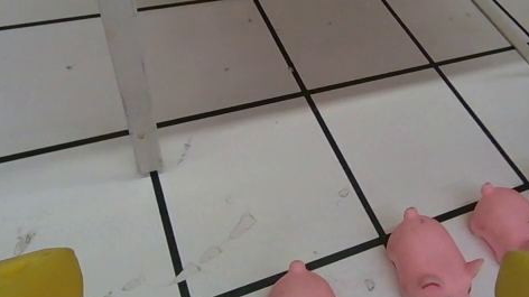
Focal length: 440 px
**Up or down, going by the wrist camera, to point the end effector at the pink pig at pixel [435, 275]?**
down

**Along the direction of approach, how far does the pink pig at pixel [435, 275] lie ahead of the tips?**
3 inches

